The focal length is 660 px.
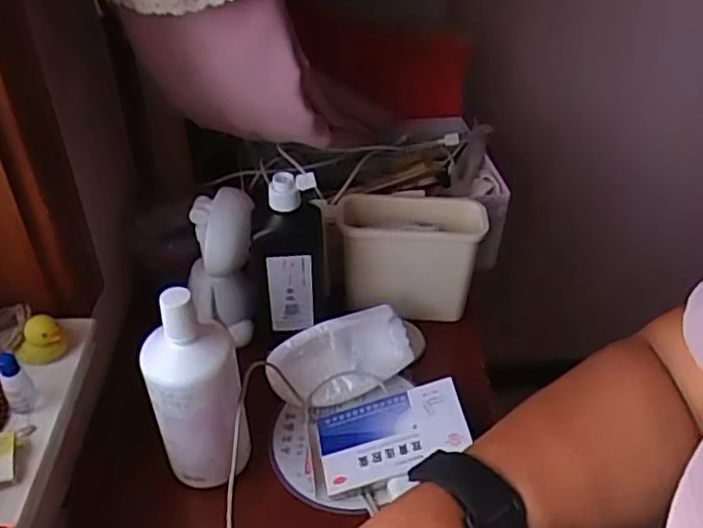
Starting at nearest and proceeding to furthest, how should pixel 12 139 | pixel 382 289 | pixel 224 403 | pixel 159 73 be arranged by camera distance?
pixel 12 139 → pixel 224 403 → pixel 159 73 → pixel 382 289

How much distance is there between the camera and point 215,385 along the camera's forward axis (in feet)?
1.68

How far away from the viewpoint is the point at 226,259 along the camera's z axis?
2.110 ft

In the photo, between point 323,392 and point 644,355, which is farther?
point 323,392

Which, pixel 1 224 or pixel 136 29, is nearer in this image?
pixel 1 224

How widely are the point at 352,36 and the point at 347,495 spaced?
0.62 m

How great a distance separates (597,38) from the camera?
0.97 metres

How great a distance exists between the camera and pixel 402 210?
70.3cm

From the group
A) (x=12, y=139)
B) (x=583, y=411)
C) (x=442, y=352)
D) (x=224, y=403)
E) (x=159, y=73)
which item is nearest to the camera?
(x=583, y=411)

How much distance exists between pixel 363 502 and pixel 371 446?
0.05m

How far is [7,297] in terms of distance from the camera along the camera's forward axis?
0.55 m

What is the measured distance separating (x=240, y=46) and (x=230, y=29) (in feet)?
0.08

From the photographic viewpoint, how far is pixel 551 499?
0.28m

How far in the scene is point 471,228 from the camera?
2.257 feet

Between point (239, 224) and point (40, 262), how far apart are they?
0.581 ft

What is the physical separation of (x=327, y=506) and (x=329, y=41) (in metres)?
0.66

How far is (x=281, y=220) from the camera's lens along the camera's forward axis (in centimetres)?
58.6

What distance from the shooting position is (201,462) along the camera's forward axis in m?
0.55

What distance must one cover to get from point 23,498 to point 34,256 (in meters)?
0.18

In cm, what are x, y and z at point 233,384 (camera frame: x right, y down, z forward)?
(-9.4, 9.7, 54.2)

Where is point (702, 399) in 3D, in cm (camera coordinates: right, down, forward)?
(16.2, 6.3, 29.1)

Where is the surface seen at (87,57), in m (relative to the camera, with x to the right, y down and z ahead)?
(-0.247, -0.194, 0.641)

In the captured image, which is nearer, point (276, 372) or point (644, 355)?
point (644, 355)
